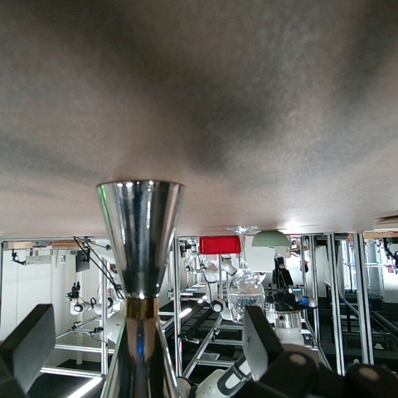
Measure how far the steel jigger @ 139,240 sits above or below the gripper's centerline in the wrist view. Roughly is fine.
up 2 inches

